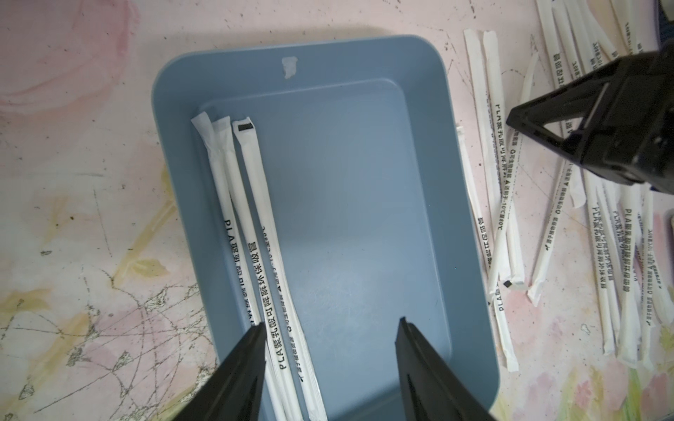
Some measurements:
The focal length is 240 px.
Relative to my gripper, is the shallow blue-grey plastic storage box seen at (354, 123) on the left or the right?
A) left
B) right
B) right
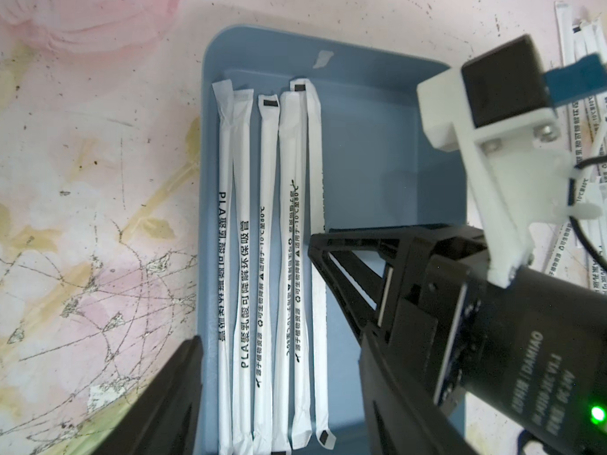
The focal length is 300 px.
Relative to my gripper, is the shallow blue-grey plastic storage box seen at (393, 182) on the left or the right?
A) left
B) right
B) right
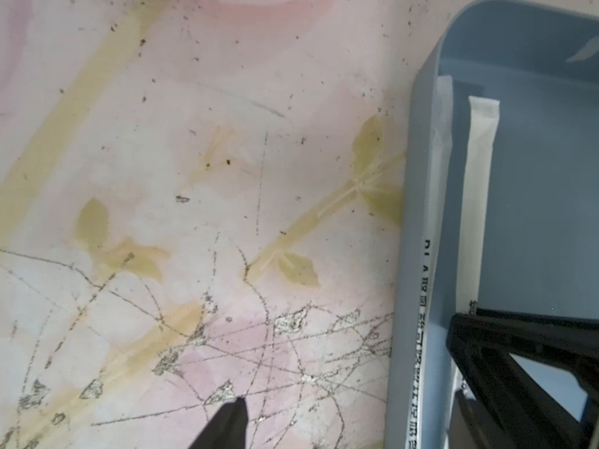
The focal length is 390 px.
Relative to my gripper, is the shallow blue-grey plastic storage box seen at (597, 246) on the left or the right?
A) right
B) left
A) right
